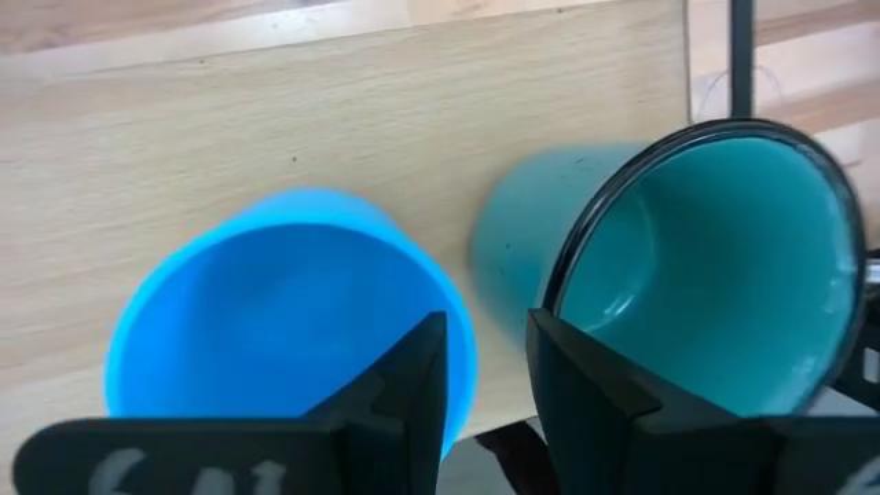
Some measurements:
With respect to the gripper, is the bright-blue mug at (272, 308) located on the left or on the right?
Left.
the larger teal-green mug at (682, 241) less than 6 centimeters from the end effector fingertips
No.
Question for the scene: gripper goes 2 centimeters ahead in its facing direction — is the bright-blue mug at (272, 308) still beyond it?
Yes.
